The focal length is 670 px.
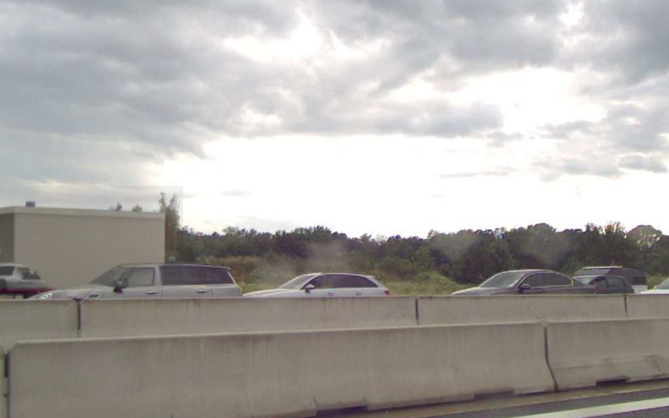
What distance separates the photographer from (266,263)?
6150 cm

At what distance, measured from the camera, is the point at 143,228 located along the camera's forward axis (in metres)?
24.0

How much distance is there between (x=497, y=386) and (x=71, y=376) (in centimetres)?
471

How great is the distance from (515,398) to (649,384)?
1.80 metres

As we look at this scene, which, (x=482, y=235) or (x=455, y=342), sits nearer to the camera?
(x=455, y=342)

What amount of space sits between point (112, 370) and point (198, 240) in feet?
156

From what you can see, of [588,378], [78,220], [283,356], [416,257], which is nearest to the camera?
[283,356]

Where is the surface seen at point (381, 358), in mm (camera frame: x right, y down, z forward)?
(509, 1539, 7068)

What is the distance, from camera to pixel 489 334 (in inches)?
310

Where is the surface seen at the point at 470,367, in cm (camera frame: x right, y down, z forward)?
(158, 177, 763)

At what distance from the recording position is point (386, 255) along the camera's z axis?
72.2 meters

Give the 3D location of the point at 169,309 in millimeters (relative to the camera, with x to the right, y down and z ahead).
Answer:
(-2565, 1516, 10478)

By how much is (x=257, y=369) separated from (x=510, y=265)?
222ft

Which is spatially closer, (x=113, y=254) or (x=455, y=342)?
(x=455, y=342)

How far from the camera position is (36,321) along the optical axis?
375 inches

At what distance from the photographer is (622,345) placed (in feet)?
29.4

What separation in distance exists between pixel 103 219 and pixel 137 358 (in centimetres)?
1847

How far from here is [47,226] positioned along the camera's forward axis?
2243 centimetres

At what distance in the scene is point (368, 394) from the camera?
6.82 metres

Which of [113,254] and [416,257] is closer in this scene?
[113,254]

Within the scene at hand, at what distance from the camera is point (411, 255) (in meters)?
72.4

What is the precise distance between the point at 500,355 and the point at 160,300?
211 inches

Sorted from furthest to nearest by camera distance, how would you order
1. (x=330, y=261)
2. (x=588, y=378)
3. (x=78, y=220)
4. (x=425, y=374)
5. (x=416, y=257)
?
(x=416, y=257), (x=330, y=261), (x=78, y=220), (x=588, y=378), (x=425, y=374)
